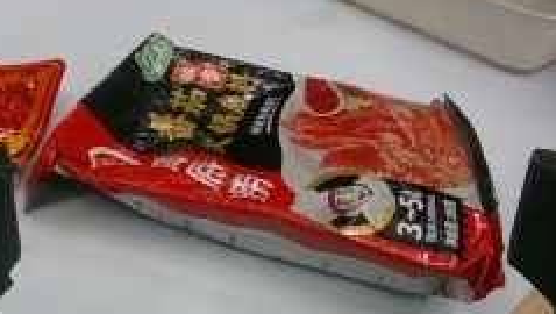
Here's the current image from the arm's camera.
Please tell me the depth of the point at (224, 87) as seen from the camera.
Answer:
Approximately 29.8 cm.
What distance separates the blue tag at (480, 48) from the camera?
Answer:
No blue tag visible.
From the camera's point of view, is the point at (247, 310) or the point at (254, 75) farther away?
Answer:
The point at (254, 75).
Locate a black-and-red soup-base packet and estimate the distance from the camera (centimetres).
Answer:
(282, 166), 23.9 cm
